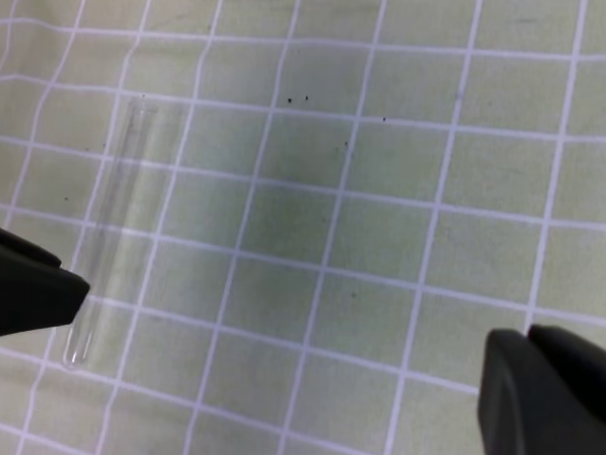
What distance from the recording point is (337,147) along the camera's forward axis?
1.044ft

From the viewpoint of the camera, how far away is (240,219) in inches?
12.73

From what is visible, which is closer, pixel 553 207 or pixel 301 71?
pixel 553 207

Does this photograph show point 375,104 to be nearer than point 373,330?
No

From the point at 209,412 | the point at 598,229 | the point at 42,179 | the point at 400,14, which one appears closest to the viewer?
the point at 598,229

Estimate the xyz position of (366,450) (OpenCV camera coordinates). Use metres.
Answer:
(0.029, 0.100, 0.278)

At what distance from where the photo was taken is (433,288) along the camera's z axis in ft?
0.94

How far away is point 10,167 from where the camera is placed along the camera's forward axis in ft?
1.22

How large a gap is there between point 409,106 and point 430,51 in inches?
1.19

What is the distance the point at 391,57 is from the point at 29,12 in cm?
23.8

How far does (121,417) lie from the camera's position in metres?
0.32

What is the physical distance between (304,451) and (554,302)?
13.0cm

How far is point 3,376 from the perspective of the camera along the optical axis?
33.9 cm

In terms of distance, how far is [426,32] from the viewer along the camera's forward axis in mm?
320

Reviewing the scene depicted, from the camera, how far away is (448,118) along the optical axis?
0.31m

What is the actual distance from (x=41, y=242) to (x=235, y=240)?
0.12 metres

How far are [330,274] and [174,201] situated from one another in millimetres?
98

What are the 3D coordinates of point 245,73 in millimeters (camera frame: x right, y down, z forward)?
(-32, -85, 344)

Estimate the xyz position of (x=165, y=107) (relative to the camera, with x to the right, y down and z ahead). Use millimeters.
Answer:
(-78, -68, 352)

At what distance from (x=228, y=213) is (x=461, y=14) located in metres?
0.15

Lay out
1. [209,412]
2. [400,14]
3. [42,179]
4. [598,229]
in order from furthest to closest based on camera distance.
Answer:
[42,179]
[400,14]
[209,412]
[598,229]

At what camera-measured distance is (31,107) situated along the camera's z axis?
38.0 centimetres
